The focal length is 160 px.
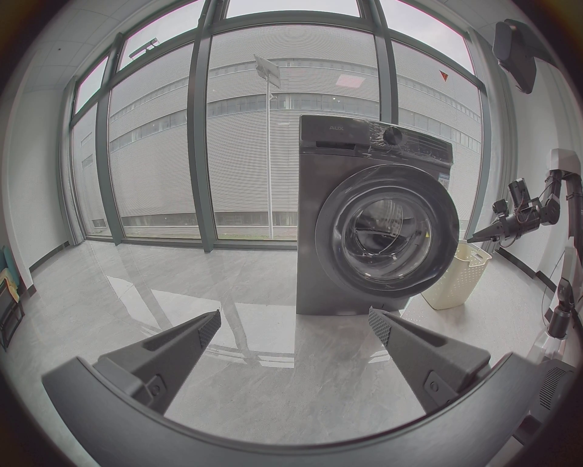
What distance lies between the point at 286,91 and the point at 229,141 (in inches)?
22.58

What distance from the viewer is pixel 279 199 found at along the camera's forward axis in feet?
4.120

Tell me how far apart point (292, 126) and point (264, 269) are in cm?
106.3

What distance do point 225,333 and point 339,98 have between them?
1632 millimetres

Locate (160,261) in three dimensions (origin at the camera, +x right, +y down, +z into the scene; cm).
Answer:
(-113.5, 25.0, 111.5)

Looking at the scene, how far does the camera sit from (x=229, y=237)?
1.404 metres

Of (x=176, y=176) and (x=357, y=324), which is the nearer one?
(x=357, y=324)

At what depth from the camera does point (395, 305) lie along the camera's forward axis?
0.668m

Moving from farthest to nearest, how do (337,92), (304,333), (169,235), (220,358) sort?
(169,235) → (337,92) → (304,333) → (220,358)

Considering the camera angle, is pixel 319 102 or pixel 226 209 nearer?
pixel 319 102

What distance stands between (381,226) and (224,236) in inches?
50.82

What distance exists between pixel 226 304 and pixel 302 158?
2.605 feet

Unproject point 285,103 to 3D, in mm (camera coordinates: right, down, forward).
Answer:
(-39, -956, 963)

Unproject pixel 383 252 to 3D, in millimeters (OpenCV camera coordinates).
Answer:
(364, 78, 564)

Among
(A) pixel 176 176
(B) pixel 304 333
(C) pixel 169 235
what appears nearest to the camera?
(B) pixel 304 333

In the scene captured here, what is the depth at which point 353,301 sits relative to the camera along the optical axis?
66.1 cm

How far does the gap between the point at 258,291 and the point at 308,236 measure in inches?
21.16

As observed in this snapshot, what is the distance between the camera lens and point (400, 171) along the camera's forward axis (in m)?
0.434

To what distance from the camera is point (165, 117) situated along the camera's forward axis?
956 millimetres

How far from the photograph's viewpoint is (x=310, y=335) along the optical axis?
622mm

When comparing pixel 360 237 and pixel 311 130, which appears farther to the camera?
pixel 360 237

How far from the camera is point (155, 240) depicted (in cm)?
140.1

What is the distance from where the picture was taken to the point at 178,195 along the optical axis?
1240 mm
